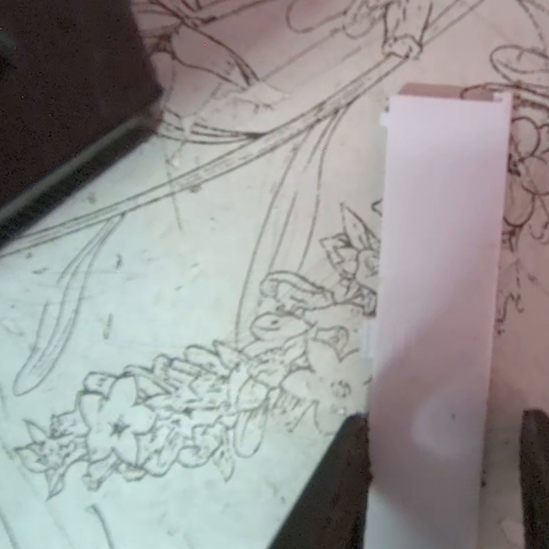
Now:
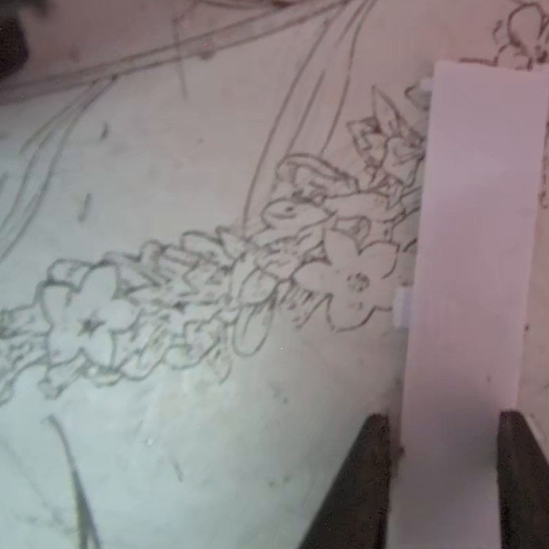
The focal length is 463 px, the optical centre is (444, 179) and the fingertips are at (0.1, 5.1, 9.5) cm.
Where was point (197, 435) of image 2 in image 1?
[209, 527]
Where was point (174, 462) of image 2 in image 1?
out of view
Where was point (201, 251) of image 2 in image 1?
[202, 362]
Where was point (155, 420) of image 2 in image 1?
[175, 512]
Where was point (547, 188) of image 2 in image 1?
[521, 292]
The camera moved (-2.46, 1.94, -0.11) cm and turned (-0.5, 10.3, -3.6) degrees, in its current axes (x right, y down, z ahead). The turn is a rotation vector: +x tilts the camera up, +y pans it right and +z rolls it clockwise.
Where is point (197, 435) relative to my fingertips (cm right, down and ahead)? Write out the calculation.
Same point in image 1: (209, 527)
Lens distortion: small
Without the rotation = (209, 527) rotated by (0.5, -10.3, 3.6) degrees = (69, 543)
Shift in x = 69 − 197 = -128 px
Pixels from centre = 69 − 444 = -375 px
Depth = (focal length × move right − pixels from centre × move ahead) ÷ shift = (463 × (-2.46) − (-375) × (-0.11)) ÷ (-128) = (-1138.98 − 41.25) ÷ (-128) = -1180.23 ÷ (-128) = 9.2 cm
Right of the camera ≈ -4.9 cm
Down from the camera ≈ 4.8 cm
Offset = (right, down, depth) − fingertips = (-4.9, 4.8, 9.2) − (0.1, 5.1, 9.5) = (-5.0, -0.3, -0.3) cm
Would closing now pinch that exact spot? maybe
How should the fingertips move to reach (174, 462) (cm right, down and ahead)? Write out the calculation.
Same point in image 1: out of view, so can't triangulate
Depth ≈ 9.4 cm
Right of the camera ≈ -5.5 cm
Down from the camera ≈ 5.4 cm
Offset = (right, down, depth) − fingertips = (-5.5, 5.4, 9.4) − (0.1, 5.1, 9.5) = (-5.6, 0.3, -0.1) cm
Would closing now pinch that exact spot? no
